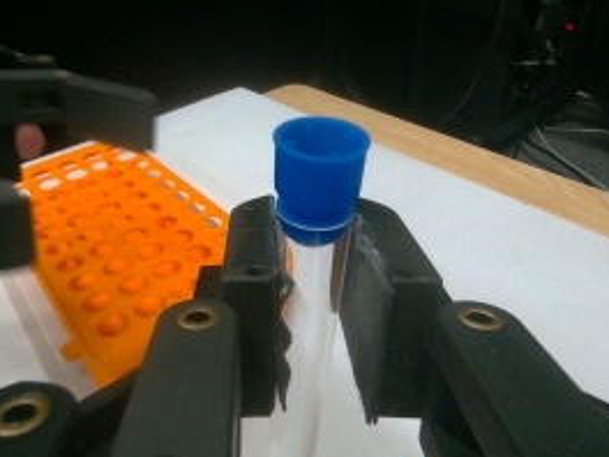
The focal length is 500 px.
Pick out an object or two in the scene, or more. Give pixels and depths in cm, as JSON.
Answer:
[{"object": "blue cap", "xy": [321, 225], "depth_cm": 7.5}]

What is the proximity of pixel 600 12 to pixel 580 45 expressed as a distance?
0.388ft

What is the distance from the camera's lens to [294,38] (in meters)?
1.586

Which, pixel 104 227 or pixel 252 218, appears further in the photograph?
pixel 104 227

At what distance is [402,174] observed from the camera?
0.474 metres

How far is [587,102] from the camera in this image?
79.35 inches

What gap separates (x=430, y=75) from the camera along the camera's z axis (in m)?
1.589

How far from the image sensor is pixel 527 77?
1734 millimetres

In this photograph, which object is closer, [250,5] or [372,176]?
[372,176]

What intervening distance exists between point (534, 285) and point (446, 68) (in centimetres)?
133.7

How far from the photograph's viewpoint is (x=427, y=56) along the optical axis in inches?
61.60

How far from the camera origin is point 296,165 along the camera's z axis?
2.74 inches

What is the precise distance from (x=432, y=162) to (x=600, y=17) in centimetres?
173.7

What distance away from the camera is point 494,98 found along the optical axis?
1.575 meters

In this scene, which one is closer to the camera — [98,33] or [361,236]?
[361,236]

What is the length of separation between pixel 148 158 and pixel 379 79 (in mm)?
1414

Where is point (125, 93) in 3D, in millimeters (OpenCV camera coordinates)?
(-70, -53, 189)

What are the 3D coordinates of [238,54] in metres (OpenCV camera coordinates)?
(-0.194, -0.511, 1.442)
